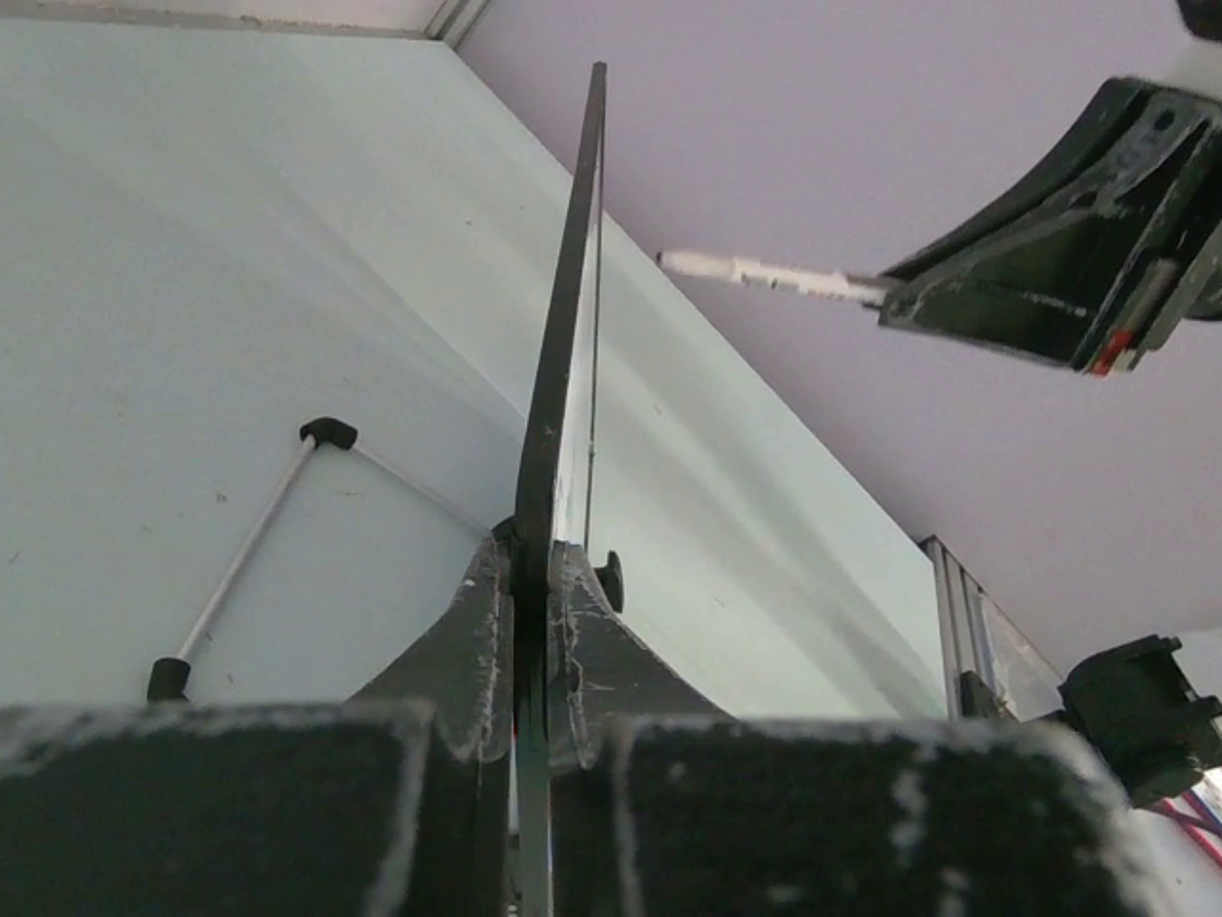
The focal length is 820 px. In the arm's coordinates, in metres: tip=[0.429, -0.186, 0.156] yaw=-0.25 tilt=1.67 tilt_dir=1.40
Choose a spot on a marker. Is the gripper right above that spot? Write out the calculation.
Marker: pixel (745, 272)
Where the gripper would land: (203, 847)
Offset right in the image ≈ 0.093 m
Offset up in the image ≈ 0.191 m
Image right, in the arm's axes = (cos(yaw), sin(yaw)) = (cos(-0.25), sin(-0.25)) = (0.969, -0.247)
Image up, in the arm's axes = (-sin(yaw), cos(yaw)) = (0.247, 0.969)
Move = offset right * image right + offset up * image up = 0.093 * (0.969, -0.247) + 0.191 * (0.247, 0.969) = (0.137, 0.162) m
New position = tip + move = (0.429, -0.186) + (0.137, 0.162) = (0.566, -0.024) m
Length of the move = sqrt(0.137^2 + 0.162^2) = 0.212 m
Lined up (within 0.02 m)? 0.212 >= 0.02, so no
